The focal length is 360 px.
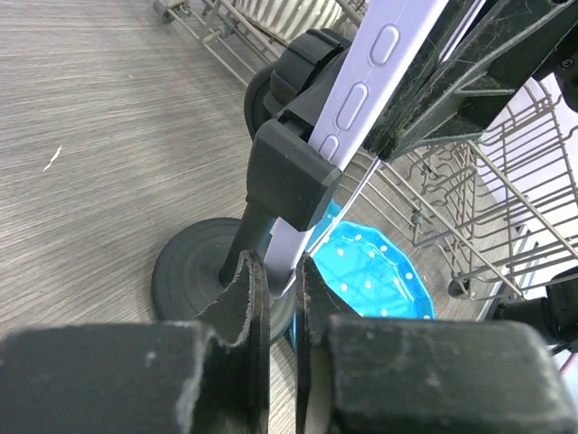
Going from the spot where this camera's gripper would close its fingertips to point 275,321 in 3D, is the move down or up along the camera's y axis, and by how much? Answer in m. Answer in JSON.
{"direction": "down", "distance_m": 0.066}

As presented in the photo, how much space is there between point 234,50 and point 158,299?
0.31 m

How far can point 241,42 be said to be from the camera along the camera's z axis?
433mm

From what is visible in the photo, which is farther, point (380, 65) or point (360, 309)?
point (360, 309)

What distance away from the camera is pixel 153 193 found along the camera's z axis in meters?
0.29

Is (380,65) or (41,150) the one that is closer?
(380,65)

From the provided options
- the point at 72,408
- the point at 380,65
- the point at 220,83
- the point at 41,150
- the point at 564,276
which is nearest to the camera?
the point at 72,408

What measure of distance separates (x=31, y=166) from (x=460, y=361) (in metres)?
0.29

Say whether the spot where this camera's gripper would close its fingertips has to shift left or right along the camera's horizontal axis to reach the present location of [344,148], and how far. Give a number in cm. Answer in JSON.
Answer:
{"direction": "right", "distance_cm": 2.0}

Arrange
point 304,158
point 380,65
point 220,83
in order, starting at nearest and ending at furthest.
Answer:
point 380,65 < point 304,158 < point 220,83

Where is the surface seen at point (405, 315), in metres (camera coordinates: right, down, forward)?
(0.128, 0.106, 0.391)

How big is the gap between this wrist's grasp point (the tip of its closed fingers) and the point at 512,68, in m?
0.13

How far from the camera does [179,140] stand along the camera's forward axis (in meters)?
0.33

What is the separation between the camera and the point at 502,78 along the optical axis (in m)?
0.16

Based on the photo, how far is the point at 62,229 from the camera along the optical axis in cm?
24.2

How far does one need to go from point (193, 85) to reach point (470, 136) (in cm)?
28.7

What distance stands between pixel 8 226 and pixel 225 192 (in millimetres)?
164

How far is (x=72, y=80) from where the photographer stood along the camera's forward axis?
0.29 m

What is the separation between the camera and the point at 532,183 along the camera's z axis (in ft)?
2.30

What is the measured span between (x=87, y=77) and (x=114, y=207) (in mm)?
122

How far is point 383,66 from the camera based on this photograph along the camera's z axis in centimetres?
8.7

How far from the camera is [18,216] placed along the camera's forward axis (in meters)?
0.23

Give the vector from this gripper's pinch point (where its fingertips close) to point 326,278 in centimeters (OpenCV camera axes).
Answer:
(3.9, 4.0, 19.7)

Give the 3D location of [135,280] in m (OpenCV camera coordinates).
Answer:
(-0.111, 0.045, 0.255)

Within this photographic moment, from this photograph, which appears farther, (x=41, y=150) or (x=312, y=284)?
(x=41, y=150)

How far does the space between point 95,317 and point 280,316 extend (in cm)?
13.6

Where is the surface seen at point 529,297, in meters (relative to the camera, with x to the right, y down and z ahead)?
(0.382, 0.124, 0.559)
